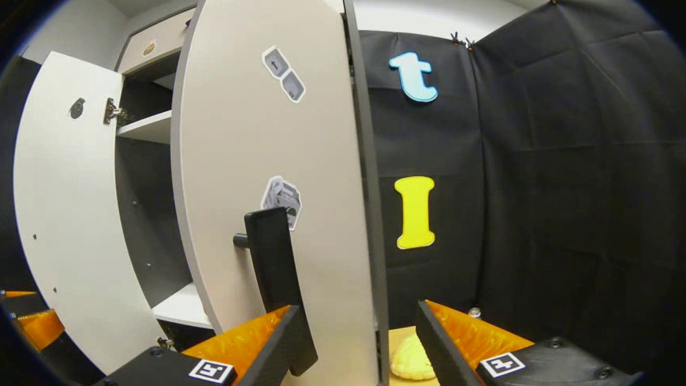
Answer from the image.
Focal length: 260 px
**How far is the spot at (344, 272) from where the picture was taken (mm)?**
About 295 millimetres from the camera.

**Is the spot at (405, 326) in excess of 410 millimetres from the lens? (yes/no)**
yes

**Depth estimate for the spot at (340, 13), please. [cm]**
32.6 centimetres, roughly.

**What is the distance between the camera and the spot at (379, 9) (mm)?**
It's about 945 millimetres away.

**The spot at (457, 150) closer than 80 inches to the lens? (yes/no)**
yes

